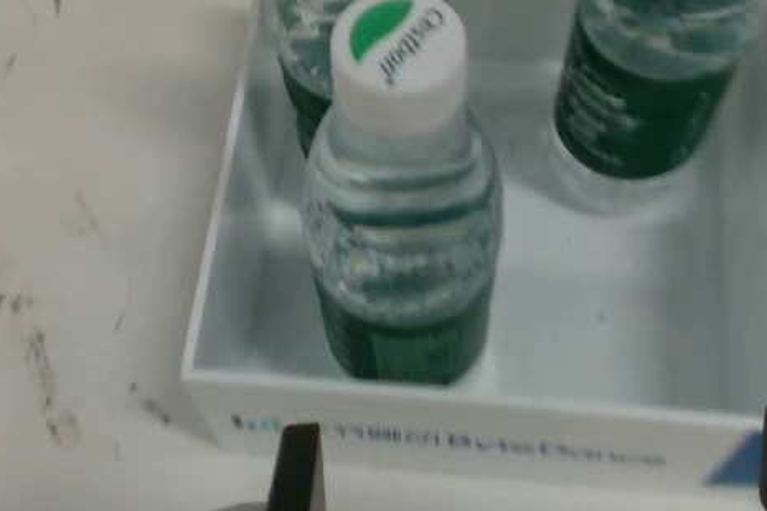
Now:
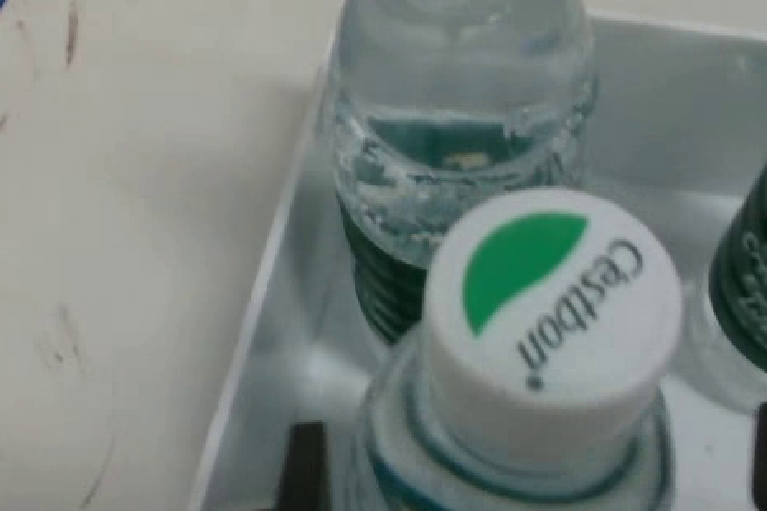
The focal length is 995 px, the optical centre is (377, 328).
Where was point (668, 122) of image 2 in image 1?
[518, 6]
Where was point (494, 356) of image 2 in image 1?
[368, 71]
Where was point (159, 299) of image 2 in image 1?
[151, 180]
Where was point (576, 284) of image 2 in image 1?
[408, 32]
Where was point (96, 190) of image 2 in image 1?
[92, 105]
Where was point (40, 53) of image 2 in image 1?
[33, 6]
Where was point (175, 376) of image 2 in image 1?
[171, 234]
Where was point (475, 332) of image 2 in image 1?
[357, 60]
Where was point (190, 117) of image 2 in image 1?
[158, 44]
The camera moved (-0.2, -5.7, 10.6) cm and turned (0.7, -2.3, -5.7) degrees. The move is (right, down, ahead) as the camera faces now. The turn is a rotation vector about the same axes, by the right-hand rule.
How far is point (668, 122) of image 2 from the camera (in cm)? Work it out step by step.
Same point in image 1: (518, 6)
Lens distortion: small
Without the rotation = (518, 6) rotated by (-0.7, 2.3, 5.7) degrees = (589, 35)
Shift in y = 35 - 122 = -87 px
Pixels from centre = 35 - 328 = -293 px
Depth = (focal length * move down - pixels from centre * move ahead) / shift = (995 * (-5.7) - (-293) * 10.6) / (-87) = (-5671.5 - (-3105.8)) / (-87) = -2565.7 / (-87) = 29.5 cm
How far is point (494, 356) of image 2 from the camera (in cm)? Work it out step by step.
Same point in image 1: (368, 71)
Lens distortion: small
Without the rotation = (368, 71) rotated by (-0.7, 2.3, 5.7) degrees = (433, 86)
Shift in y = 86 - 356 = -270 px
Pixels from centre = 86 - 328 = -242 px
Depth = (focal length * move down - pixels from centre * move ahead) / shift = (995 * (-5.7) - (-242) * 10.6) / (-270) = (-5671.5 - (-2565.2)) / (-270) = -3106.3 / (-270) = 11.5 cm
